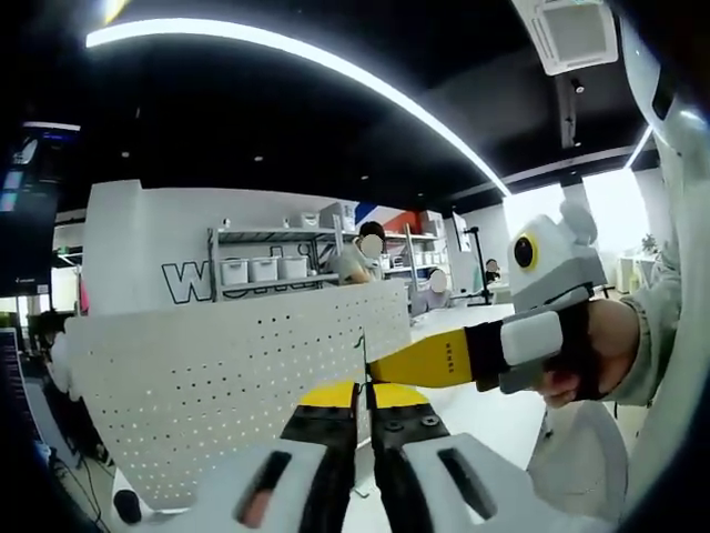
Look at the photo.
camera to the white perforated mounting plate at [222, 366] distance pls
=> 0.9 feet
how far the surface at [341, 373] from the white perforated mounting plate at [222, 366]
=> 0.7 feet
What distance separates the surface at [341, 373] from the camera?
=> 1.4 feet
please estimate depth for the surface at [388, 128]
=> 7.9 feet
How much further from the camera does the surface at [398, 239] appear to be than the surface at [173, 248]?
=> 6.7 feet
What distance is the surface at [276, 261] from the camera at?
=> 8.0 feet
Can you measure the surface at [396, 260] to the surface at [276, 261]?
=> 7.1 feet
How far is the surface at [396, 260] from where the picture was taken?
=> 13.0 feet
